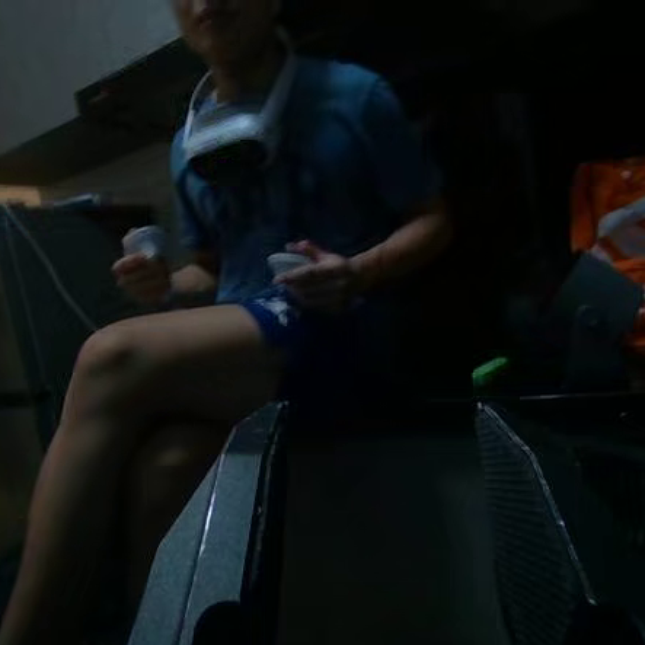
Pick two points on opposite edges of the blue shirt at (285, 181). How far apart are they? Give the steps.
Physical size: about 49.0 cm
Edge pixels: (184, 240), (402, 114)
Size in pixels = sqrt((402 - 184)^2 + (240 - 114)^2) = 252 px
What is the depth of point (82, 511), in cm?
65.7
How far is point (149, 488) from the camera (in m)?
0.676
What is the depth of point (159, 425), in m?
0.706
